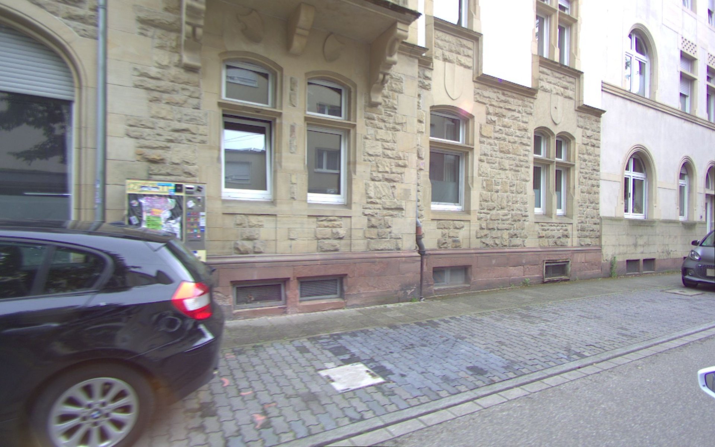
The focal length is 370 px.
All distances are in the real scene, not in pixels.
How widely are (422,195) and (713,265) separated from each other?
7.48 meters

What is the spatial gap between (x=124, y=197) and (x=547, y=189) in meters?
9.13

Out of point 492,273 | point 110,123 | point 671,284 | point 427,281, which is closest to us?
point 110,123

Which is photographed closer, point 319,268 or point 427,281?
point 319,268

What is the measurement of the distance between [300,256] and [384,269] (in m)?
1.60

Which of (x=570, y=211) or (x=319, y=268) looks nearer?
(x=319, y=268)

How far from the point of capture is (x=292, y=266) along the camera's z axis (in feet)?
18.6

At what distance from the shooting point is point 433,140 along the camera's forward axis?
755 cm

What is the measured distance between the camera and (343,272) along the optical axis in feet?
20.2

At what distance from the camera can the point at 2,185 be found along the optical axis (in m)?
8.37

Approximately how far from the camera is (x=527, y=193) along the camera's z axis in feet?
29.4

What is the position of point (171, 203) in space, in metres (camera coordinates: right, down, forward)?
(-2.38, -0.28, 4.64)

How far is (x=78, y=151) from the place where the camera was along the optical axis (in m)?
4.67

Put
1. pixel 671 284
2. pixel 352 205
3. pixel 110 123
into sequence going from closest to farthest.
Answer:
1. pixel 110 123
2. pixel 352 205
3. pixel 671 284

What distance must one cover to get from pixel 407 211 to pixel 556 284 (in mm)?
4357

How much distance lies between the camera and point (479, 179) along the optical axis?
811cm

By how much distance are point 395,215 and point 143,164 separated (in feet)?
13.2

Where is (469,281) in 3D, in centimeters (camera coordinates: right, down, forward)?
(236, 115, 791)

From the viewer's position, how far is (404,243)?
6830 mm

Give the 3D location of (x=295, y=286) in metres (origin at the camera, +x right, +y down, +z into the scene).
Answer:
(-1.03, 0.91, 5.80)

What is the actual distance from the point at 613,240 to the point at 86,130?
12.6 meters

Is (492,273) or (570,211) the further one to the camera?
(570,211)

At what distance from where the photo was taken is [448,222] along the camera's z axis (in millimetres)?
7690
